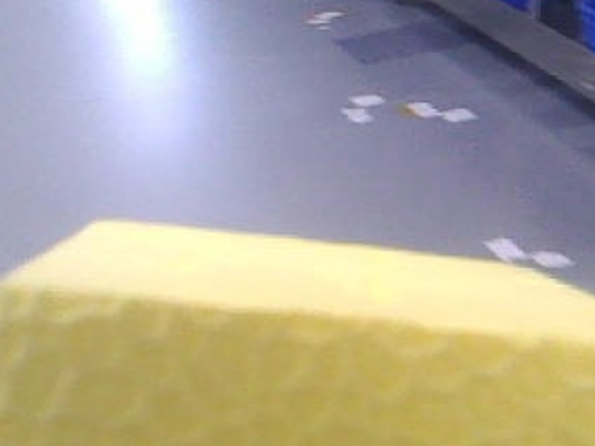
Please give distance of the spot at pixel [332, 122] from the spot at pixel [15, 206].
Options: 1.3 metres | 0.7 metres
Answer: 0.7 metres
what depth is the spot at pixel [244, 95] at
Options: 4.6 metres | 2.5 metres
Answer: 2.5 metres
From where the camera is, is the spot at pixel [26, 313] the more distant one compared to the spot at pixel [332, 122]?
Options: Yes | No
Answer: No
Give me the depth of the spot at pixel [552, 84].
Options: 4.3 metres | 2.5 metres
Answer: 2.5 metres
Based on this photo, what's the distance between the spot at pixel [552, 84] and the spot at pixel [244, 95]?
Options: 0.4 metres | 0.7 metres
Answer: 0.7 metres
